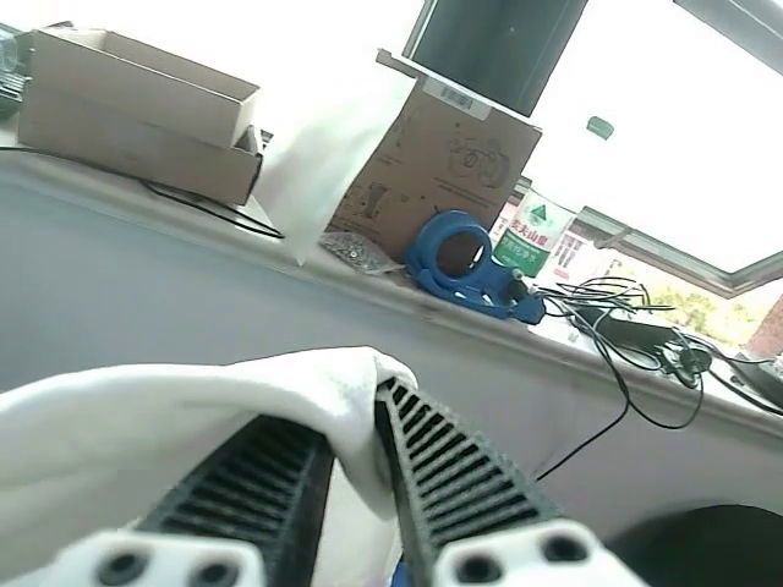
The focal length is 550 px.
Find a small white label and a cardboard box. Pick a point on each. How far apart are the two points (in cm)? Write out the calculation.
Small white label: pixel (436, 88), depth ≈ 64.5 cm
Cardboard box: pixel (159, 88), depth ≈ 55.1 cm
Gap in the image plane ≈ 28.3 cm
Depth gap = 64.5 - 55.1 = 9.4 cm
Total distance = sqrt(gap in the image plane^2 + depth gap^2) = sqrt(28.3^2 + 9.4^2) = 29.8 cm
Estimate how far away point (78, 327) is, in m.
0.551
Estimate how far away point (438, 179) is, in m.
0.685
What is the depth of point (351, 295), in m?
0.613
